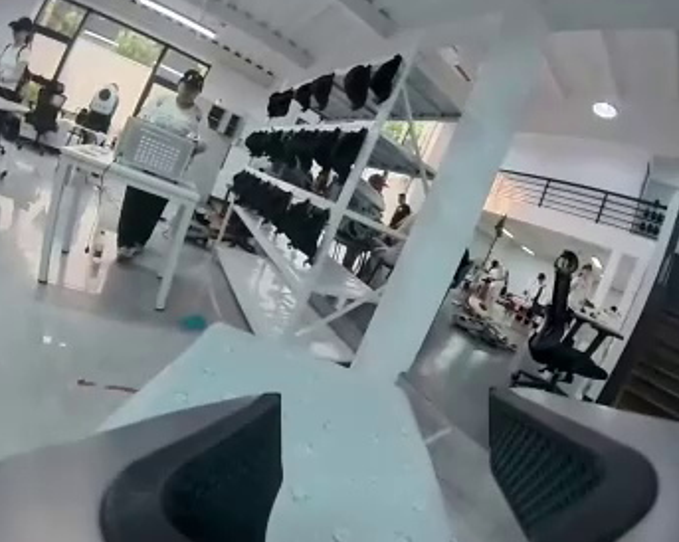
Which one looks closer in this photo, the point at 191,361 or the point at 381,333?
the point at 191,361

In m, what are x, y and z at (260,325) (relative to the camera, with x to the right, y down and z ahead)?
(-0.517, 0.354, 1.951)

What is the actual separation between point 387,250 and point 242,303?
5.416ft

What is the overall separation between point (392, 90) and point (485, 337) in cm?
305.7

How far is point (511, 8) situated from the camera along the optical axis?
129.6 centimetres

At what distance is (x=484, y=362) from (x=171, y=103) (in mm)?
3430

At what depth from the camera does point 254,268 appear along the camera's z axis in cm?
308.7

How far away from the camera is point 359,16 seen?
7.441 feet

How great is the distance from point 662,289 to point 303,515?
321.8 centimetres

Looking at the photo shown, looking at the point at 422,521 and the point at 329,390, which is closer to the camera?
the point at 422,521

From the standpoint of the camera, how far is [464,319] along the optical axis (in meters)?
3.654

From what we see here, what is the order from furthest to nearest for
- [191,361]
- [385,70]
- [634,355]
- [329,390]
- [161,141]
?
[634,355]
[161,141]
[385,70]
[329,390]
[191,361]

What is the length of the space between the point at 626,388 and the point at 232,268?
406.2 centimetres

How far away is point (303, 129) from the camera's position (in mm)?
1915

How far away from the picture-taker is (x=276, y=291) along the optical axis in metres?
2.661

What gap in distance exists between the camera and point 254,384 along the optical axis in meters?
0.564

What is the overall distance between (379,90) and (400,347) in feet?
4.448

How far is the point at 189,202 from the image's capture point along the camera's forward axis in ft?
5.625

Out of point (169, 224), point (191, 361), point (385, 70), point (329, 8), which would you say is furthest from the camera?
point (169, 224)

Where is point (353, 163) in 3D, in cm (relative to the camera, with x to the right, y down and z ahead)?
(5.7, -51.5, 137.4)

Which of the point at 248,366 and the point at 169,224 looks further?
the point at 169,224

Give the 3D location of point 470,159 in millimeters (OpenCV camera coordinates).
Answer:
(676, -592, 1406)

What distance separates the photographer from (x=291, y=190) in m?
1.842
